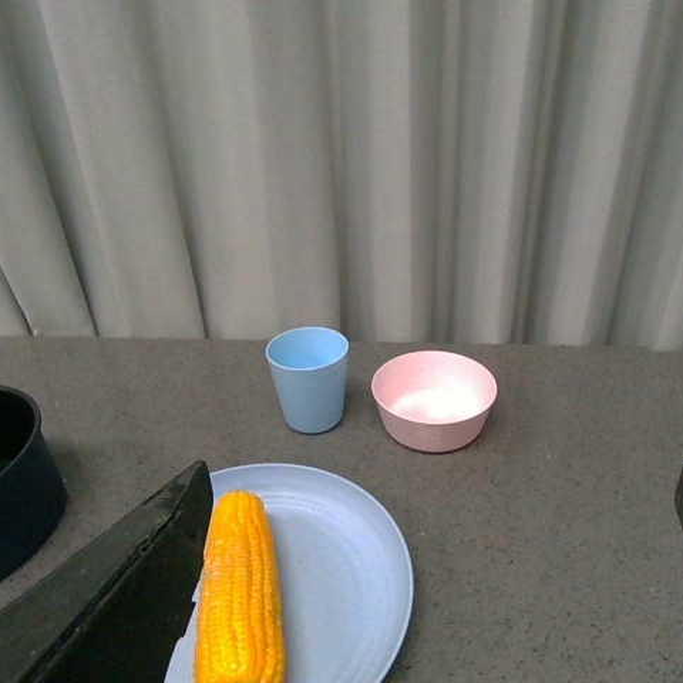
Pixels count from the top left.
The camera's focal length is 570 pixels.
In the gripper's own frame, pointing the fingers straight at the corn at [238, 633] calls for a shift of 91 mm to the left and 226 mm down.
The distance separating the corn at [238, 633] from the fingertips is 271 mm.
